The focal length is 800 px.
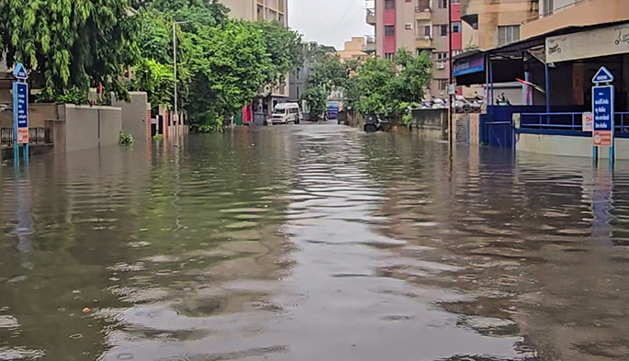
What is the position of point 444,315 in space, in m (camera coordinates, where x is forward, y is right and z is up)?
(5.79, 0.94, -0.97)

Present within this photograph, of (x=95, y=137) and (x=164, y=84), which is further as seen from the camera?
(x=164, y=84)

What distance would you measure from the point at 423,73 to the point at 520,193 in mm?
40789

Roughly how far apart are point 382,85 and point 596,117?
123 feet

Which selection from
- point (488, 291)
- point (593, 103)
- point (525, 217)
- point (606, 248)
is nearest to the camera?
point (488, 291)

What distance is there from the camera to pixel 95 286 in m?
6.70

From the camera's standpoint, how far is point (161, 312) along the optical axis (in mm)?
5870

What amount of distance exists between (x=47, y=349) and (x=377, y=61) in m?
54.6

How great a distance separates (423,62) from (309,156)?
2969cm

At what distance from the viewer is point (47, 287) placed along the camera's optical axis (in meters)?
6.66

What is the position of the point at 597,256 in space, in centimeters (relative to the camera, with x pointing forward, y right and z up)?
(788, 277, -74)

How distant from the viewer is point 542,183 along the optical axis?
51.3ft

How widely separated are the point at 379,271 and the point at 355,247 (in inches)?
49.9

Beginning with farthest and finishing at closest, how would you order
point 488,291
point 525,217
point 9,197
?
point 9,197
point 525,217
point 488,291

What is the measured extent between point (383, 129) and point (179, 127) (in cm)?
1551

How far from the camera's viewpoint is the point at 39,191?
1432 cm

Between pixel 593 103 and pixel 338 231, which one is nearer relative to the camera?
pixel 338 231

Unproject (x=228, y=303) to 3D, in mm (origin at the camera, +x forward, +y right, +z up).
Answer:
(6130, -657, -933)

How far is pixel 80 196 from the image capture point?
13.6 m

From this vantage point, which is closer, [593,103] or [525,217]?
[525,217]

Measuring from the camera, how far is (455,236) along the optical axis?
924 cm

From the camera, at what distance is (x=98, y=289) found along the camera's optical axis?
6.57m

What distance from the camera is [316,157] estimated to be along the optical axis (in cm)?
2493
